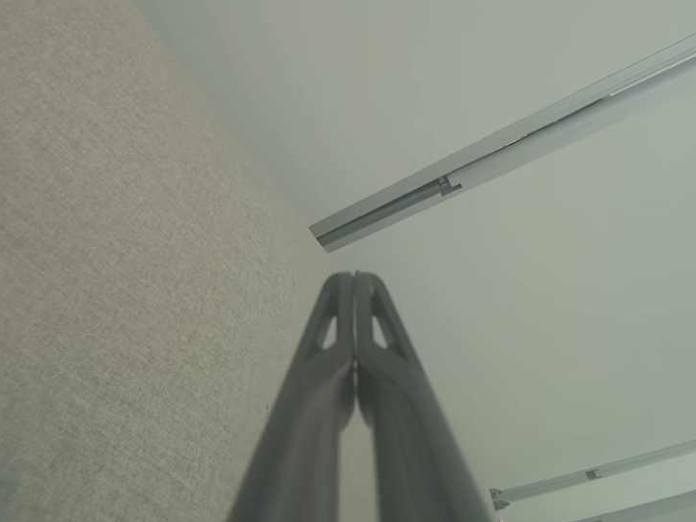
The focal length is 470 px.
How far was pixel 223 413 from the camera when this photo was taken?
0.763ft

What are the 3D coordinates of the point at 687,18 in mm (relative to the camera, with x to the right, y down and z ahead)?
(461, -330, 613)

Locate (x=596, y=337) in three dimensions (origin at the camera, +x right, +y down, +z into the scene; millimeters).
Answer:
(513, 159, 970)

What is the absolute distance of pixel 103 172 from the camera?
22.9cm

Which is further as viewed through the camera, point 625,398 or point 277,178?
point 625,398

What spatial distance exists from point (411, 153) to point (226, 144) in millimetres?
401

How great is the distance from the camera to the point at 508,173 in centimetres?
75.2

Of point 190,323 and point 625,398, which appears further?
point 625,398

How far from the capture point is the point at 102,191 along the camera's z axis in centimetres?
22.4

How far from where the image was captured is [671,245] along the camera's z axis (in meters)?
0.84

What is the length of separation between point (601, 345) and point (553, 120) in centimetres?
53.2

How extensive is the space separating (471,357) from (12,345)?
36.66 inches

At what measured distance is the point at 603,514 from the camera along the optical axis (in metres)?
1.19

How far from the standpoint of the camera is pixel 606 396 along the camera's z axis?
1.08 meters

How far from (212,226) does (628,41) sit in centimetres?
64.4

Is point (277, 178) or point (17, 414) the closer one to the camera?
point (17, 414)

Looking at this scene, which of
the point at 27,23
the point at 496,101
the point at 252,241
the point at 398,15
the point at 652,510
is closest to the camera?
the point at 27,23

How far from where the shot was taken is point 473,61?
25.26 inches

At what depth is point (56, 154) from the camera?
20.8 cm

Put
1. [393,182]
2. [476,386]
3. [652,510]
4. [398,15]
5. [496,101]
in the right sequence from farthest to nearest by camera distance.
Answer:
[652,510]
[476,386]
[393,182]
[496,101]
[398,15]

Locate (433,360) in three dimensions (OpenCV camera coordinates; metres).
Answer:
(0.178, 0.209, 0.996)

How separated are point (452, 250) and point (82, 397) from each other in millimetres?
721

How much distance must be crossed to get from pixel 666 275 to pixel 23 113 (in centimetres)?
101.0
